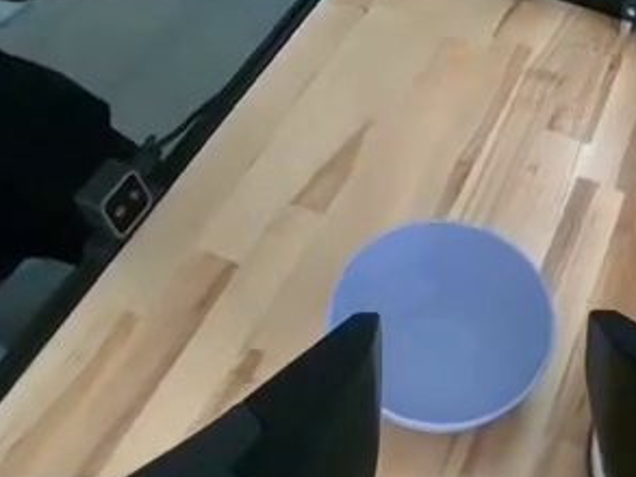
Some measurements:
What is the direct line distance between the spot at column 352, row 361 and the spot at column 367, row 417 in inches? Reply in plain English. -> Straight-line distance, the spot at column 352, row 361 to the spot at column 367, row 417: 0.4 inches.
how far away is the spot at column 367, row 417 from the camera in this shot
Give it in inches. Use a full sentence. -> The spot at column 367, row 417 sits 3.6 inches from the camera.
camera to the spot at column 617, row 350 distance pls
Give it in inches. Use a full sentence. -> Looking through the camera, the spot at column 617, row 350 is about 3.3 inches away.
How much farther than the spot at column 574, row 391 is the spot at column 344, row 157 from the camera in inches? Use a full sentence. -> Depth-wise, the spot at column 344, row 157 exceeds the spot at column 574, row 391 by 5.4 inches.
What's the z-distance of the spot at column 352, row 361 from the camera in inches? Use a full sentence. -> The range from the camera to the spot at column 352, row 361 is 3.4 inches.
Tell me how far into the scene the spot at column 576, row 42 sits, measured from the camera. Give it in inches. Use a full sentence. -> The camera's distance to the spot at column 576, row 42 comes out to 27.1 inches.
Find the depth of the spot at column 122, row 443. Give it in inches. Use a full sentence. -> Relative to the camera, the spot at column 122, row 443 sits at a depth of 20.0 inches.
